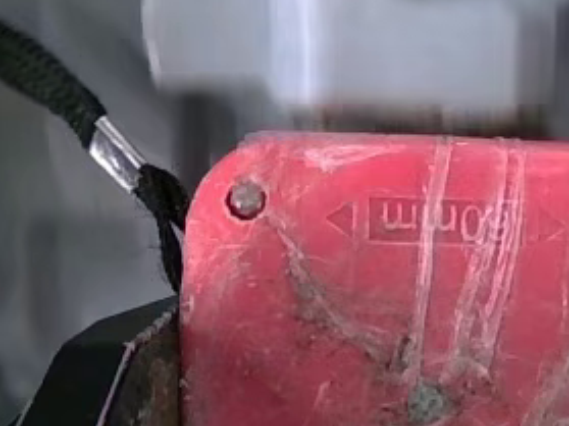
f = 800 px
Input: Camera distance of the red tape measure at 427,412, in mm? Just the number.
Output: 84
Input: Give the depth of point 525,200 relative to the camera. In mm, please. Just the number.
Output: 85
Input: closest to cam between point 392,192 and point 19,339?
Output: point 392,192
Input: Estimate how far from the lens point 268,25 is. In mm, please. Just the number.
Output: 94
